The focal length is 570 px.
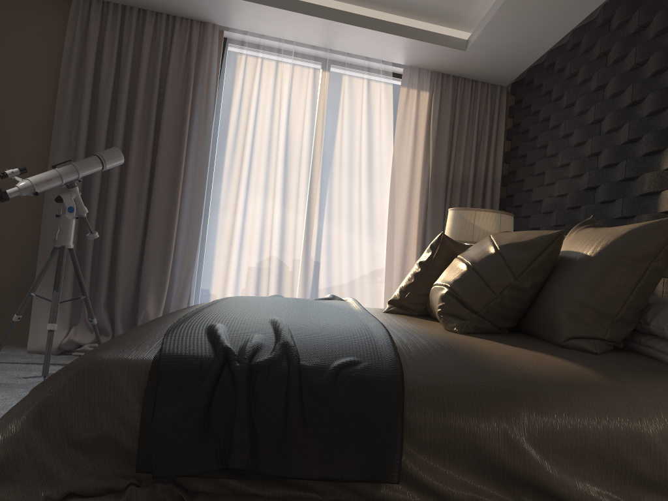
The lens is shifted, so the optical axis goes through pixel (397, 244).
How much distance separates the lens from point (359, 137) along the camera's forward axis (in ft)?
15.4

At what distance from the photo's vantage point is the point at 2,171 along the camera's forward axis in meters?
3.99

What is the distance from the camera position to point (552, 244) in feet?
6.51

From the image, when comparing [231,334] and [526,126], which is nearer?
[231,334]

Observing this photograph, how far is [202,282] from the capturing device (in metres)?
4.33

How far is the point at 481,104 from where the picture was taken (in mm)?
5027

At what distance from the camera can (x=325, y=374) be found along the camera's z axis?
1.32 metres

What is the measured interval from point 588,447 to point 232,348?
2.87ft

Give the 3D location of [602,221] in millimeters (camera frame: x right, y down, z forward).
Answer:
(1119, -127, 3127)

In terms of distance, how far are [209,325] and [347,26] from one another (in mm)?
3116

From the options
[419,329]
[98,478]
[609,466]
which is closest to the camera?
[98,478]

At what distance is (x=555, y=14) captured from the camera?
3607 millimetres

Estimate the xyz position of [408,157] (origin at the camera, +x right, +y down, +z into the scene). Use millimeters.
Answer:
(98, -733, 4823)

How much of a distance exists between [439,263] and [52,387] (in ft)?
5.07

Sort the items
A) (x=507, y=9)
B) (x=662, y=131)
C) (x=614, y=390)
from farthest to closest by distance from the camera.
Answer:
(x=507, y=9)
(x=662, y=131)
(x=614, y=390)

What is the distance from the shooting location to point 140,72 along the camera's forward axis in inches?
162

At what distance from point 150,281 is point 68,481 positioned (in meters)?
3.07

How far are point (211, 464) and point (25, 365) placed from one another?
294cm

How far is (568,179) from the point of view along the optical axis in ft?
12.0

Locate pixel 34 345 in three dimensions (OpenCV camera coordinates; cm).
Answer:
(-241, 67, 382)

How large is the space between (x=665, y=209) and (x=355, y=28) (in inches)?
102

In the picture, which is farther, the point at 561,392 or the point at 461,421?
the point at 561,392

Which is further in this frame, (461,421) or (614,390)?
(614,390)
